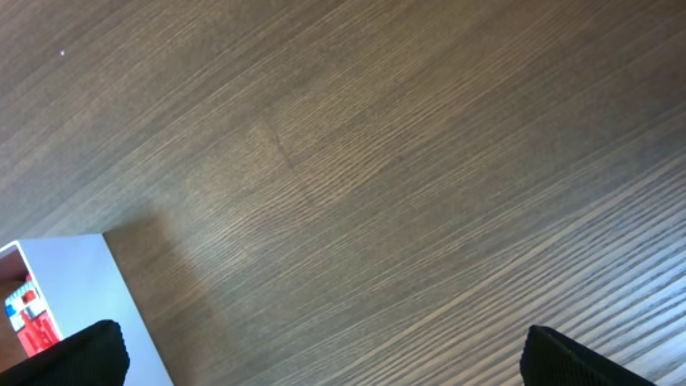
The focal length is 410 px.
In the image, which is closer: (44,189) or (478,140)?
(478,140)

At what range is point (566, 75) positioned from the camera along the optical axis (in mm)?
335

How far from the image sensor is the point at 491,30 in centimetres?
34.4

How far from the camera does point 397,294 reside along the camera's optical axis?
343 millimetres

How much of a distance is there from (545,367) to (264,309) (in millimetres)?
300

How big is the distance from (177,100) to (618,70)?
376mm

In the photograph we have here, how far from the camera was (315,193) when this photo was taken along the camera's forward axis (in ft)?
1.168

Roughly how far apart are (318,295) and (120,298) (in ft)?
0.588

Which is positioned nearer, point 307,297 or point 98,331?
point 98,331

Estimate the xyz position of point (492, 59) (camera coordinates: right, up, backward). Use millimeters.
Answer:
(123, 110, -343)

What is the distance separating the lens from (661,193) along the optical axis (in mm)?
323

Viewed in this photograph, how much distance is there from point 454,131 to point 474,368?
0.193 m

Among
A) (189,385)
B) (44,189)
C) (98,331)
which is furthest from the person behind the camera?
(44,189)

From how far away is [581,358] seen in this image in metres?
0.077

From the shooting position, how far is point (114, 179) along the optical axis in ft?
1.252

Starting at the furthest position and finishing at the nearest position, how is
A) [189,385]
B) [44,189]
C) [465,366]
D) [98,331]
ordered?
[44,189] → [189,385] → [465,366] → [98,331]

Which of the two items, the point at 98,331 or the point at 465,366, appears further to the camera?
the point at 465,366

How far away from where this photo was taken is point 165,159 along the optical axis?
375mm

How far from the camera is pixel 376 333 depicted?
0.344 metres

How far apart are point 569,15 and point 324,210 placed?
0.254 metres

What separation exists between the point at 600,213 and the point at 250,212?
0.939 feet

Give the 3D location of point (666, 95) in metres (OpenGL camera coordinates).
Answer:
(0.249, 0.075, -0.325)

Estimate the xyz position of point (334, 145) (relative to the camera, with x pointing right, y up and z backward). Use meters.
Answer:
(-0.008, 0.041, -0.356)
